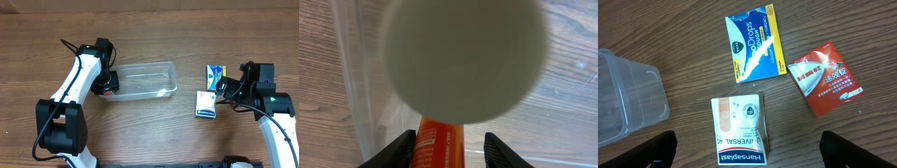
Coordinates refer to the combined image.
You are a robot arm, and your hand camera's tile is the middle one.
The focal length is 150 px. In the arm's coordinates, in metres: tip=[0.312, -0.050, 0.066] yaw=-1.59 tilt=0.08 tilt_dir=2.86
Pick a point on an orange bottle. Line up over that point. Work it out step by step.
Orange bottle: pixel (438, 144)
Where the gripper would land: (450, 81)
Error right in the picture: about -0.003 m
Error up in the picture: about 0.013 m (measured in the arm's xy plane; from this camera angle, the point appears below the landing spot)
Picture right, in the arm's axes = (cos(yaw), sin(yaw)) = (cos(-1.59), sin(-1.59)) = (-0.019, -1.000)
Picture up, in the arm's axes = (-sin(yaw), cos(yaw)) = (1.000, -0.019)
Move = error right * picture right + error up * picture up = -0.003 * (-0.019, -1.000) + 0.013 * (1.000, -0.019) = (0.013, 0.003) m
New position = tip + move = (0.312, -0.050) + (0.013, 0.003) = (0.325, -0.047) m
Distance to move = sqrt(0.013^2 + 0.003^2) = 0.013 m
Lined up before the move (within 0.02 m)? 0.013 < 0.02, so yes
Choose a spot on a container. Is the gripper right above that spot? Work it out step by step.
Container: pixel (355, 93)
Where the gripper would land: (450, 81)
Error right in the picture: about -0.107 m
Error up in the picture: about -0.019 m
Picture right, in the arm's axes = (cos(yaw), sin(yaw)) = (cos(-1.59), sin(-1.59)) = (-0.019, -1.000)
Picture up, in the arm's axes = (-sin(yaw), cos(yaw)) = (1.000, -0.019)
Move = error right * picture right + error up * picture up = -0.107 * (-0.019, -1.000) + (-0.019) * (1.000, -0.019) = (-0.017, 0.107) m
New position = tip + move = (0.312, -0.050) + (-0.017, 0.107) = (0.295, 0.057) m
Distance to move = sqrt((-0.017)^2 + 0.107^2) = 0.108 m
Lined up (within 0.02 m)? 0.108 >= 0.02, so no
